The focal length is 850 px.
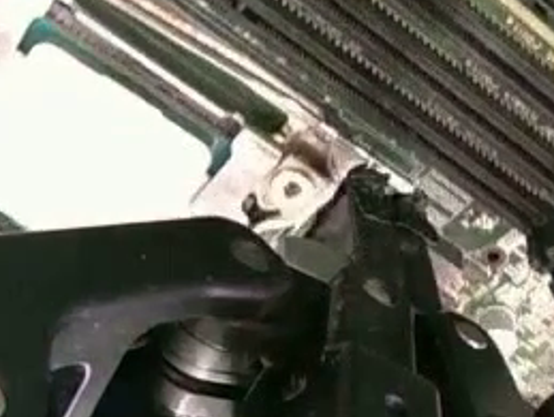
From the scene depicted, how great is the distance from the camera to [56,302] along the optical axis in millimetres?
86

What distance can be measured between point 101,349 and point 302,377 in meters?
0.026

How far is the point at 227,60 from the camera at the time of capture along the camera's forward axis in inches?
6.19

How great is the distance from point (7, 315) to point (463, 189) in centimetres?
10.6

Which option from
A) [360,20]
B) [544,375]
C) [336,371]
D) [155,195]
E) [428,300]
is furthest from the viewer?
[544,375]

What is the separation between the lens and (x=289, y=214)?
0.172m

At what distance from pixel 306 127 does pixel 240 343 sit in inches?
2.50

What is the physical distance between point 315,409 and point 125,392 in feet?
0.091

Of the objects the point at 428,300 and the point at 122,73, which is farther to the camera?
the point at 122,73

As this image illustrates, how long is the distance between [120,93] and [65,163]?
0.068 ft

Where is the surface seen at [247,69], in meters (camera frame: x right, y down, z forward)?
(-0.005, -0.025, 0.158)

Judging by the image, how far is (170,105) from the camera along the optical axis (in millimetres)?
160

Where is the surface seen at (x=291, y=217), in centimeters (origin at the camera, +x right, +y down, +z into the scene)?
(0.3, 0.2, 17.2)

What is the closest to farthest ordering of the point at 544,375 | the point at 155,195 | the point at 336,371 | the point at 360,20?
the point at 336,371, the point at 360,20, the point at 155,195, the point at 544,375

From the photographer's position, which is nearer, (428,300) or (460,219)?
(428,300)

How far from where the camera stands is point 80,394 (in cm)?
9.3

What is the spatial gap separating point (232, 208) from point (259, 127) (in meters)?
0.018

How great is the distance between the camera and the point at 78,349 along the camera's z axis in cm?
8.8

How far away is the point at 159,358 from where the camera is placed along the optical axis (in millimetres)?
109

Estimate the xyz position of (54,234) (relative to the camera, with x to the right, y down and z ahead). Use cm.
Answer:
(-2.5, 0.3, 9.7)

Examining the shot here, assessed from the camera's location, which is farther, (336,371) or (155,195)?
(155,195)

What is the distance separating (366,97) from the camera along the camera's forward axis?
0.158 meters

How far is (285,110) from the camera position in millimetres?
162
